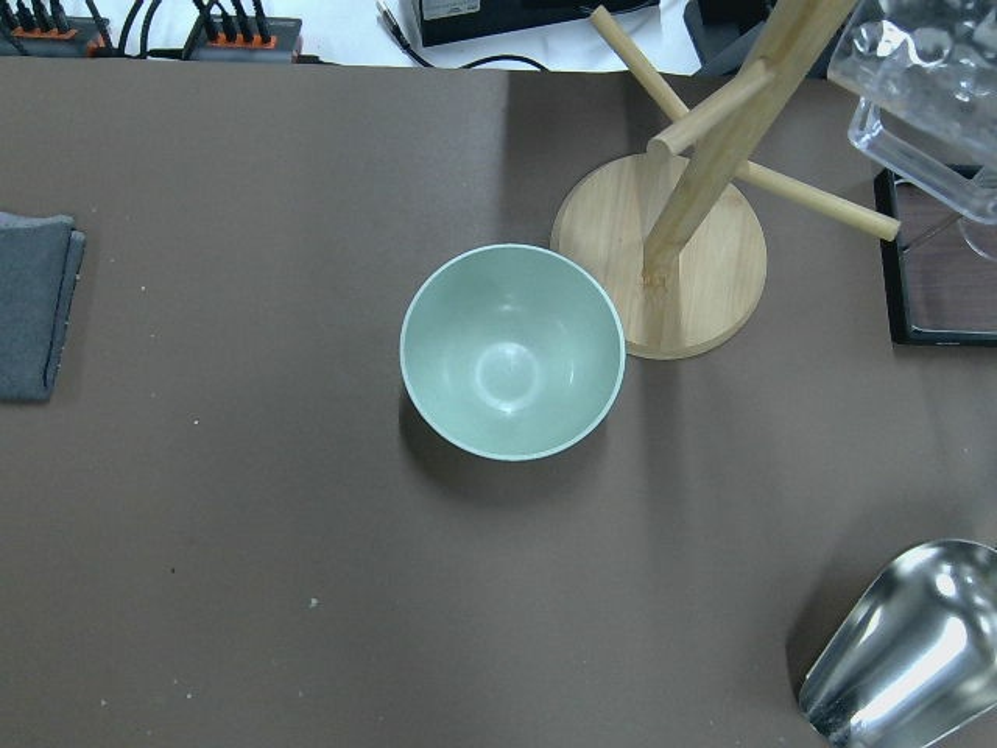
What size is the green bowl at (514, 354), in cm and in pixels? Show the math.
Actual span ≈ 13.3 cm
Edges: (401, 352), (623, 352)
Span in the image = 623 - 401 = 222 px
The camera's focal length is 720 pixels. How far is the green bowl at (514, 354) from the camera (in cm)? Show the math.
Depth = focal length * actual span / span in the image = 720 * 13.3 / 222 = 43.1 cm
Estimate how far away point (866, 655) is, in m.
0.432
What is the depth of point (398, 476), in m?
0.464
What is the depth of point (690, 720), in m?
0.435
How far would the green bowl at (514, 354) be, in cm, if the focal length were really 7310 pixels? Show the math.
Depth = focal length * actual span / span in the image = 7310 * 13.3 / 222 = 437.9 cm
